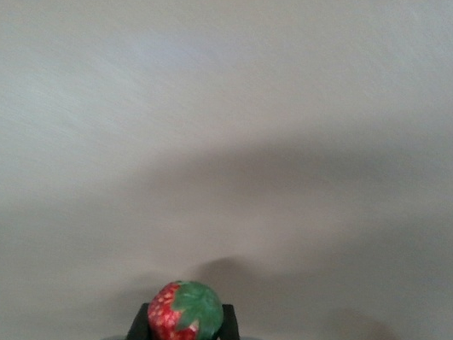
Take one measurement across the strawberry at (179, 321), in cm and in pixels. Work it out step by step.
Real size ≈ 2.9 cm
Endpoints: (148, 321), (222, 321)
Size in the image = 222 − 148 = 74 px
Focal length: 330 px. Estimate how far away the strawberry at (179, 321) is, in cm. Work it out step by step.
Distance from the camera = focal length × real size / size in the image = 330 × 2.9 / 74 = 12.9 cm
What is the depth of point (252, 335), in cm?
18.8
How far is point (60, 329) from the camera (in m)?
0.190
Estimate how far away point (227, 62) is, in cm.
15.7
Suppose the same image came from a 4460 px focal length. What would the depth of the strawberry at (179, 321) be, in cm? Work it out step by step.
Distance from the camera = focal length × real size / size in the image = 4460 × 2.9 / 74 = 174.8 cm
